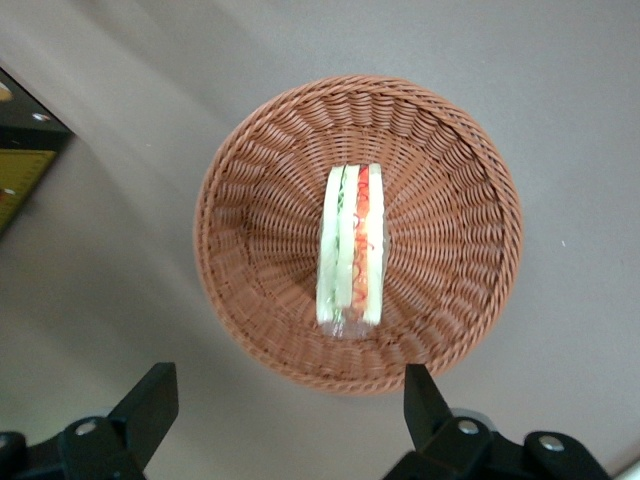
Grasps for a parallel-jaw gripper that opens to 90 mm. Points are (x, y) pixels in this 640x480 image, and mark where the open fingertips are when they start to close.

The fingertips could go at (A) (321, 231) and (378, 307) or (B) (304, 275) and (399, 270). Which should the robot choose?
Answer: B

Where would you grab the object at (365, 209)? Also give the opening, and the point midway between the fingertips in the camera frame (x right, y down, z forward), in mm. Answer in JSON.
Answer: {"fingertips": [[303, 275], [399, 264]], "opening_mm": 78, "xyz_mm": [22, 20, 311]}

